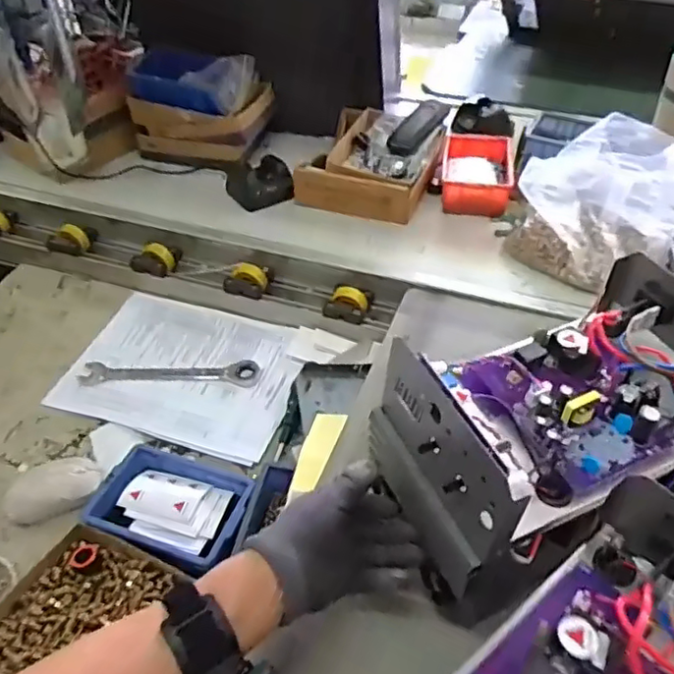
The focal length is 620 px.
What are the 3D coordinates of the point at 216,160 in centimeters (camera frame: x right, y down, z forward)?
(-18.2, -26.6, 95.6)

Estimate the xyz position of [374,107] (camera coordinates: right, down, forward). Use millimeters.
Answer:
(60, -362, 994)

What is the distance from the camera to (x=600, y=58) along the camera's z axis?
3.821 feet

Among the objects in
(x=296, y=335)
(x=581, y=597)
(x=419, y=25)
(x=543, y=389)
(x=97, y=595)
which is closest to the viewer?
(x=581, y=597)

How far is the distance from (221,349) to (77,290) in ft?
0.78

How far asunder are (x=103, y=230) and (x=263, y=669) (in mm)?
699

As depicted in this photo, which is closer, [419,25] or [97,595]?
[97,595]

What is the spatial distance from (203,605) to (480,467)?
19.1cm

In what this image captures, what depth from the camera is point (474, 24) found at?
136.6 centimetres

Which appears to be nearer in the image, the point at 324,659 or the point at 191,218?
the point at 324,659

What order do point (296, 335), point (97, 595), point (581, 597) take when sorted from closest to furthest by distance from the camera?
point (581, 597) → point (97, 595) → point (296, 335)

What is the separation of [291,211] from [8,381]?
424mm

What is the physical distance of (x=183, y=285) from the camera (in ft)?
2.81

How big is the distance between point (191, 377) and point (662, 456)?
0.54 metres

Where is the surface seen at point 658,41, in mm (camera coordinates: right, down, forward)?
(570, -523, 1104)

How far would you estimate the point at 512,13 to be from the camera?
1.30 m

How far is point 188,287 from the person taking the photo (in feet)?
2.79

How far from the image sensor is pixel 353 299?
0.79m

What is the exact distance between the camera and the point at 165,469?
0.65 meters

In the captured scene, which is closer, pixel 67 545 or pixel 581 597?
pixel 581 597

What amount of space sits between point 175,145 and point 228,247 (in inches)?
7.94

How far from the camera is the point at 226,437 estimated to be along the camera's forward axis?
0.71m

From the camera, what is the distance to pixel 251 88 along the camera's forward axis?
3.074ft
